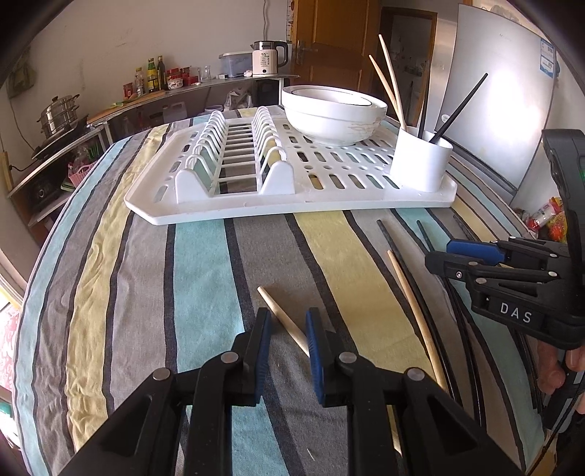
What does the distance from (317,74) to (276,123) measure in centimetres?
130.5

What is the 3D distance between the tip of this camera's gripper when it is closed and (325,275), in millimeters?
40

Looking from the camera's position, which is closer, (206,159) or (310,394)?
(310,394)

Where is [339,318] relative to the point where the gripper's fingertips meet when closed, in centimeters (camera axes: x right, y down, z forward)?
(3.0, 0.3, 0.2)

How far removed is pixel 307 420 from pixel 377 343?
61 mm

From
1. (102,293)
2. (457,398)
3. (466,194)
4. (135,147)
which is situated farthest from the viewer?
(135,147)

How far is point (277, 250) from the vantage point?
16.6 cm

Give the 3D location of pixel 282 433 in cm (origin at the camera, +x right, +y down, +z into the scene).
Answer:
(-0.4, 8.9, 8.8)

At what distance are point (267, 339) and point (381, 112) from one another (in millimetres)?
296

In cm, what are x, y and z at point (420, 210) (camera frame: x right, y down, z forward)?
(14.3, -5.0, 21.2)

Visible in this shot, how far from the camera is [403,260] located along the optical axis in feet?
0.537

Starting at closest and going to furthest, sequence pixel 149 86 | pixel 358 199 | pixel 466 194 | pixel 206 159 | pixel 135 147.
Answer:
pixel 358 199, pixel 206 159, pixel 466 194, pixel 135 147, pixel 149 86

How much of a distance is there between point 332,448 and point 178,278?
14.5 cm

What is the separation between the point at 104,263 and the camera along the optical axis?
149 millimetres

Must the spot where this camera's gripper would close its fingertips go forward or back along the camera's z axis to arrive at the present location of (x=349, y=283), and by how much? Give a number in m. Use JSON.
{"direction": "forward", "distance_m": 0.020}

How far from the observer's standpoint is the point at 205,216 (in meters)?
0.170

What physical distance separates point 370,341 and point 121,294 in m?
0.176

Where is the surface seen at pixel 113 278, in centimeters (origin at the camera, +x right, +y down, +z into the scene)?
(-14.2, 1.7, 14.0)

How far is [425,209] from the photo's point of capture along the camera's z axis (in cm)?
21.4

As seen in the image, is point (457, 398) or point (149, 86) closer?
point (457, 398)

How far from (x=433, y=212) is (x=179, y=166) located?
30.3cm

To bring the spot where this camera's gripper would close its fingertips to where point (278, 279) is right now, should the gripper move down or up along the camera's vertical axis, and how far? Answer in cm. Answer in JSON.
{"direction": "up", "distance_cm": 2.0}

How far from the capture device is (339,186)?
0.217 m

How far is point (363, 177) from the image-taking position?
233 millimetres

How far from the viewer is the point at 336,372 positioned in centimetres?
7.1

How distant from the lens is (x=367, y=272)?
15.7 cm

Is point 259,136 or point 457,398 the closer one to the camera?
point 457,398
